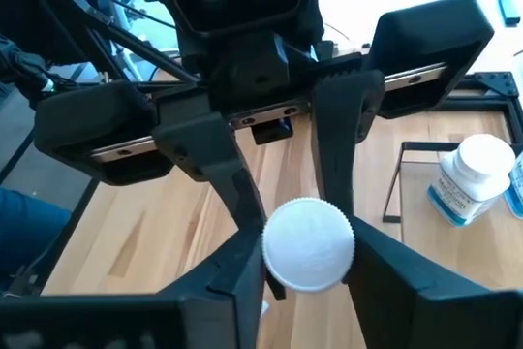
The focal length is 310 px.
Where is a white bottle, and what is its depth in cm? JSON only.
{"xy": [472, 182], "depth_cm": 25.5}
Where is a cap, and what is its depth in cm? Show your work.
Position in the image: (308, 238)
Edge pixels: (308, 198), (308, 291)
Size in the image = 291 - 198 = 93 px
True size ≈ 2.6 cm
Distance from the camera = focal length * true size / size in the image = 310 * 2.6 / 93 = 8.7 cm
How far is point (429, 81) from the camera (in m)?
0.144
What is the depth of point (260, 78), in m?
0.129
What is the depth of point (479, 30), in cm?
12.7
